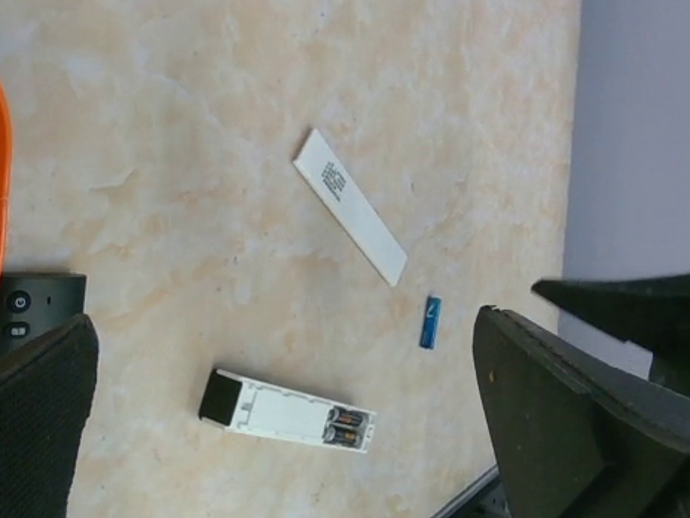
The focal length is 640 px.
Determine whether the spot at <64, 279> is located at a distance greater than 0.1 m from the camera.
yep
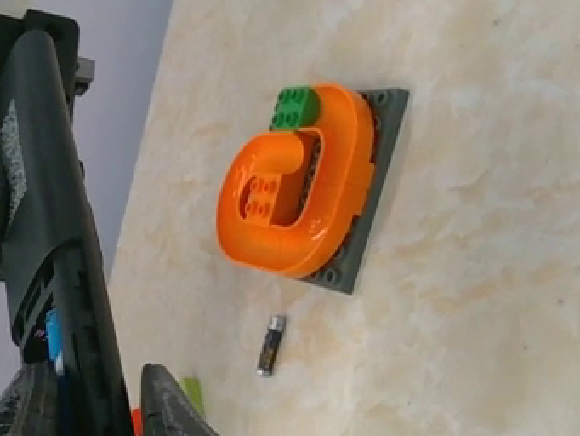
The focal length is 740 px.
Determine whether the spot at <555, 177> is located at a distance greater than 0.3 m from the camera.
yep
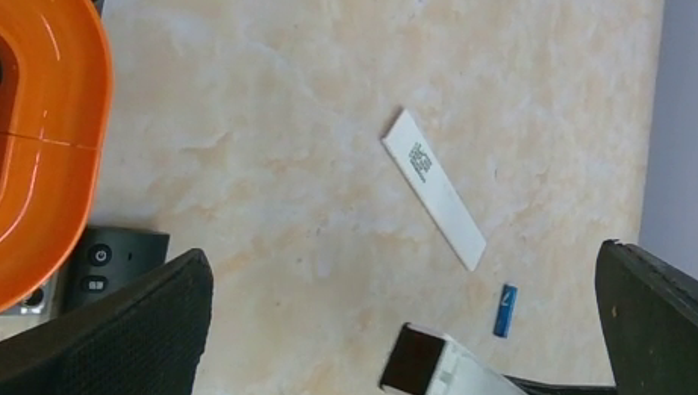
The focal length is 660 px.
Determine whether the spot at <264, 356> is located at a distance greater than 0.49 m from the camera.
nope
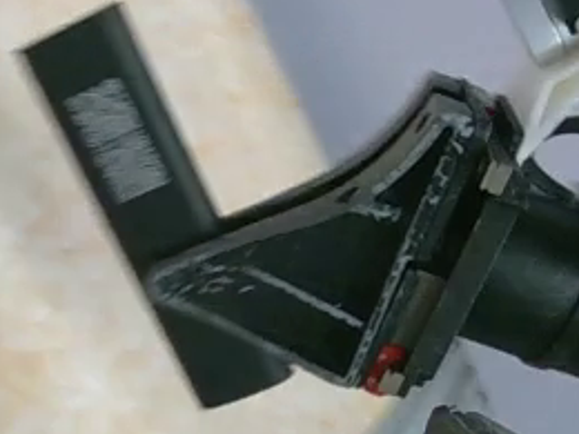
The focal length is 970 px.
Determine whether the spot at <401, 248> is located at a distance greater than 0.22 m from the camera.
yep
